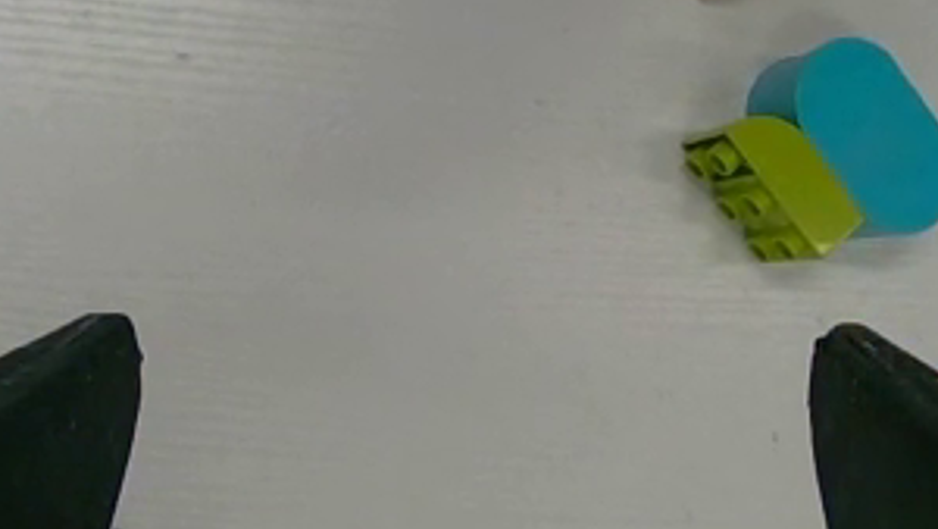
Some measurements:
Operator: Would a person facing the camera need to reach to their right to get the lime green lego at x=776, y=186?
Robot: no
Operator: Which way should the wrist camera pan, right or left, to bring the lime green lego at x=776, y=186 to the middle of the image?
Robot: right
